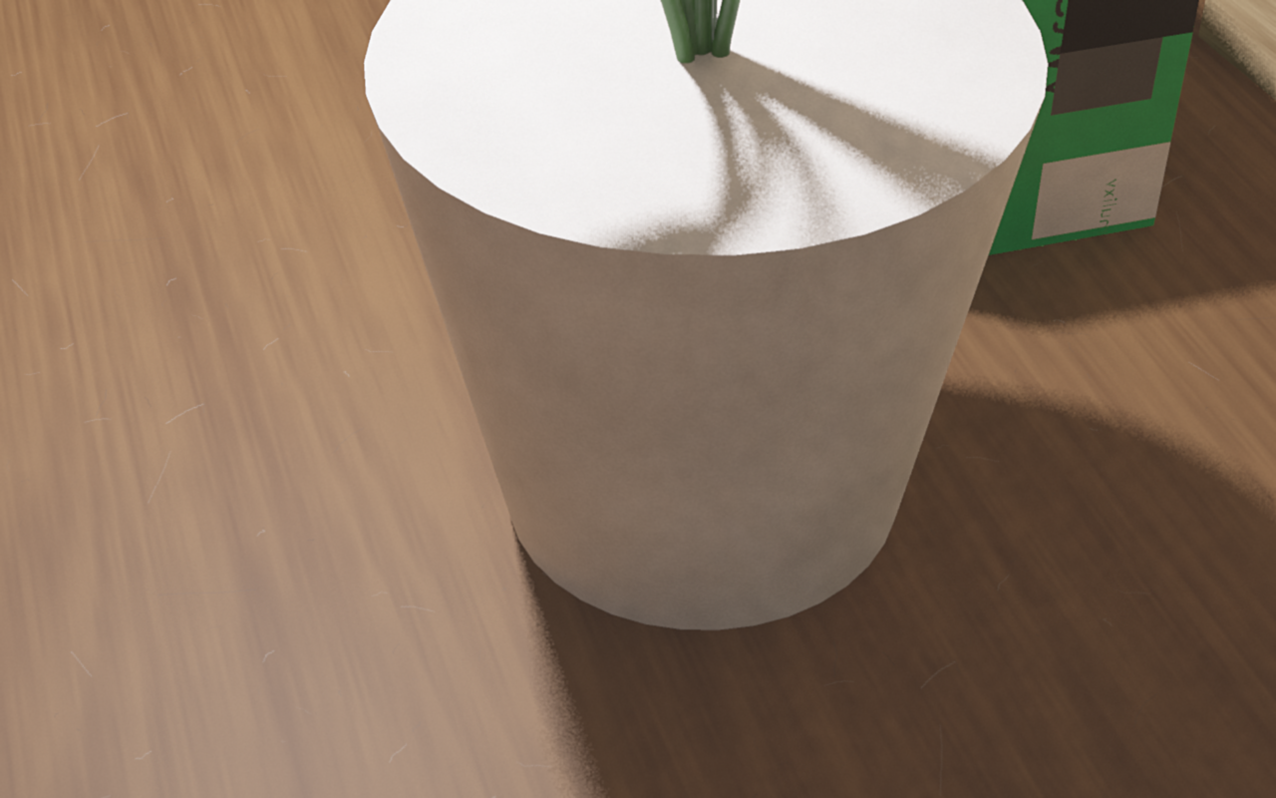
Question: Depth difference? the spot at (453,330) vs. the spot at (552,226). Measure in centimeters. Use a full sentence.
Answer: Relative to the spot at (552,226), the spot at (453,330) is further back by 6.0 cm.

Question: Please estimate how far the spot at (923,71) lies from the spot at (679,463). Measure in centimeters. Use a full sentence.
Answer: The estimated distance from the spot at (679,463) to the spot at (923,71) is 9.6 cm.

Question: Can you estimate how far the spot at (636,16) is from the spot at (552,226)? Measure in centimeters. Use a full sentence.
Answer: Measured point to point, the spot at (552,226) and the spot at (636,16) are 7.7 cm apart.

Question: The spot at (792,439) is how far from the spot at (752,85)? Measure in centimeters. Use a full sentence.
Answer: The real-world distance between the spot at (752,85) and the spot at (792,439) is approximately 7.3 cm.

Question: The spot at (752,85) — depth? Measure in centimeters. Use a full sentence.
Answer: The spot at (752,85) has a depth from the camera of 38.9 cm.

Question: How far into the scene is the spot at (792,439), counting from the camera? Measure in centimeters. Use a full sentence.
Answer: In camera coordinates, the spot at (792,439) has a depth of 39.5 cm.

